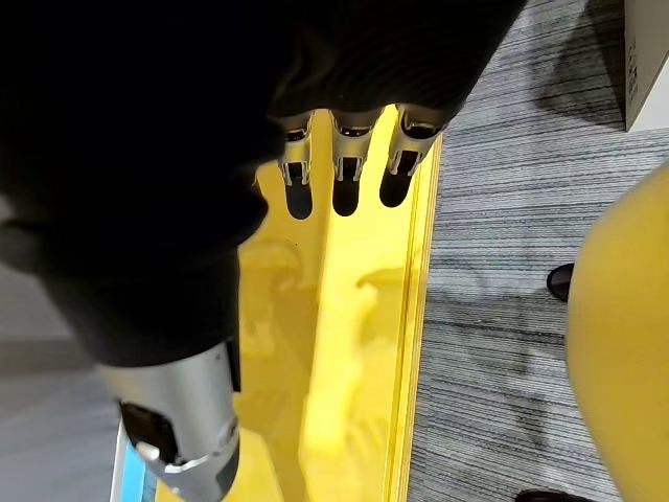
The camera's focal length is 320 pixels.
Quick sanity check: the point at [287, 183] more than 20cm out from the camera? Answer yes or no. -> no
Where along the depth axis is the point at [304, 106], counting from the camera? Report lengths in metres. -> From the lens, the point at [304, 106] is about 0.071m away.
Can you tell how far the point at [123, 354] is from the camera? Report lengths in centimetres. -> The point at [123, 354] lies at roughly 6.4cm from the camera.
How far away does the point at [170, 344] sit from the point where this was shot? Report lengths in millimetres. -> The distance from the camera to the point at [170, 344] is 65mm.
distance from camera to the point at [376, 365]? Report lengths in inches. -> The point at [376, 365] appears at a camera distance of 16.9in.
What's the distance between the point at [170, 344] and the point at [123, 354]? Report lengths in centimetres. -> The direct distance between the point at [170, 344] and the point at [123, 354] works out to 0.9cm.
